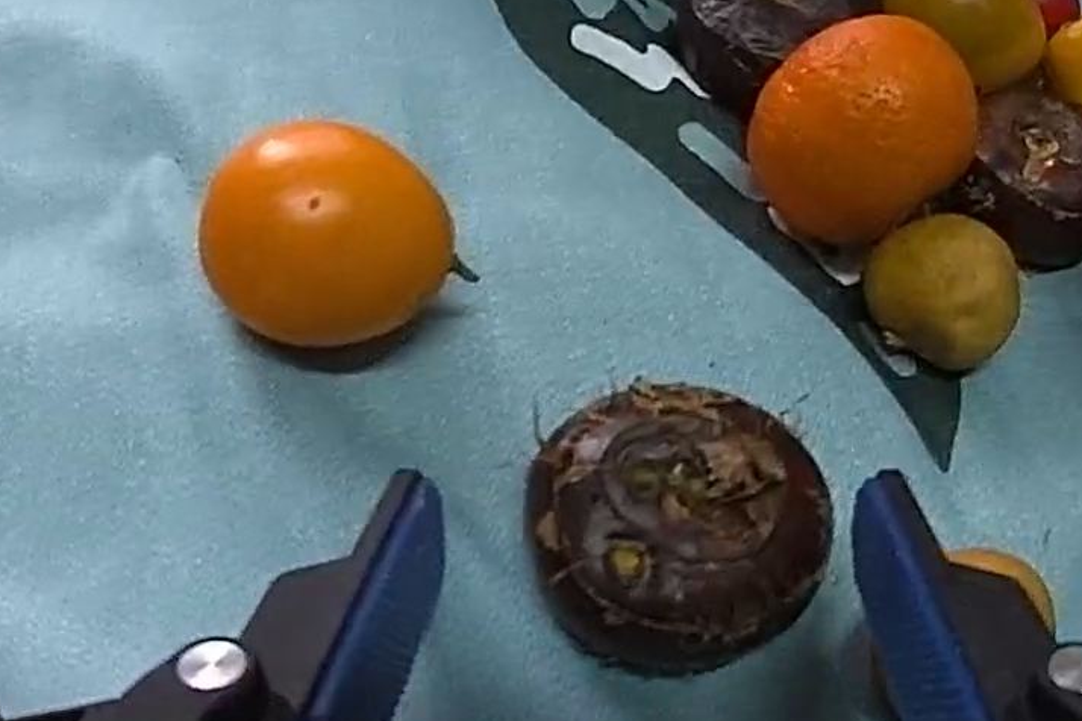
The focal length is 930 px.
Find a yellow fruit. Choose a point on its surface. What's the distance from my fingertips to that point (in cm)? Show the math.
Where the fingertips would meet: at (642, 491), depth ≈ 13.1 cm
Yellow fruit: at (943, 290), depth ≈ 15.3 cm
Forward = object depth - fingertip depth = 15.3 - 13.1 = 2.2 cm
Right of the fingertips ≈ 5.1 cm
Down from the fingertips ≈ -2.8 cm
Distance = sqrt(forward^2 + right^2 + down^2) = sqrt(2.2^2 + 5.1^2 + (-2.8)^2) = 6.2 cm
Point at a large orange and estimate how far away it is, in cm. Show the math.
Position in the image: (867, 118)
Opposite edges: (800, 46), (920, 205)
Span in the image = sqrt((920 - 800)^2 + (205 - 46)^2) = 199 px
Real span ≈ 3.5 cm
Distance = focal length * real span / span in the image = 930 * 3.5 / 199 = 16.4 cm
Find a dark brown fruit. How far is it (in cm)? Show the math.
Position in the image: (673, 508)
Opposite edges: (544, 586), (813, 461)
Span in the image = sqrt((813 - 544)^2 + (586 - 461)^2) = 297 px
Real span ≈ 4.1 cm
Distance = focal length * real span / span in the image = 930 * 4.1 / 297 = 12.8 cm
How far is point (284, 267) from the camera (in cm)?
12.5
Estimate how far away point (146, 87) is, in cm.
16.7
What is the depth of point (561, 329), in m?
0.154
